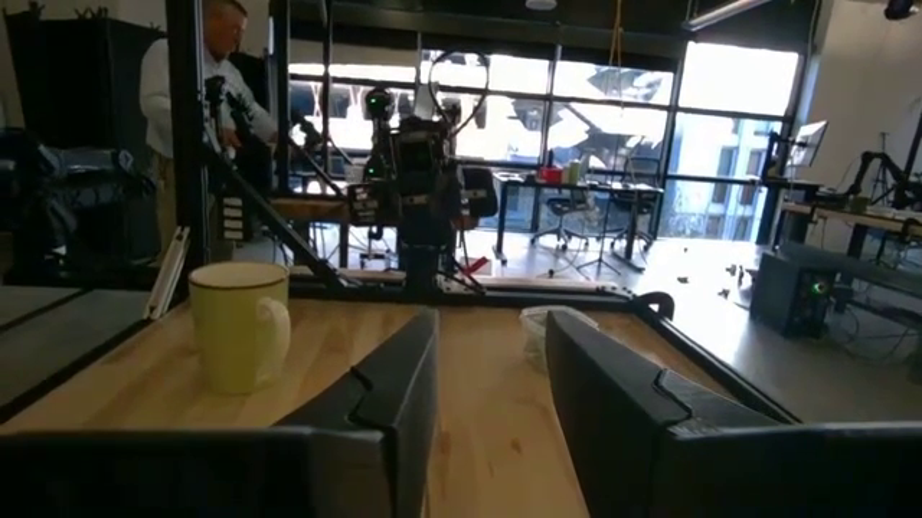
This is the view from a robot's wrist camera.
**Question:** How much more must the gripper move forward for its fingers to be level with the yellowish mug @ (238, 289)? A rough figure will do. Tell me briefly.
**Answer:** The yellowish mug: 12 in.

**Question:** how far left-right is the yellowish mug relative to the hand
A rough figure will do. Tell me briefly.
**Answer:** About 9 in to the left.

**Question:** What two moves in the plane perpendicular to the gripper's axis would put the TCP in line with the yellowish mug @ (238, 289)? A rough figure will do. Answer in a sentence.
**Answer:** The gripper should go 9 in to the left and 5 in down.

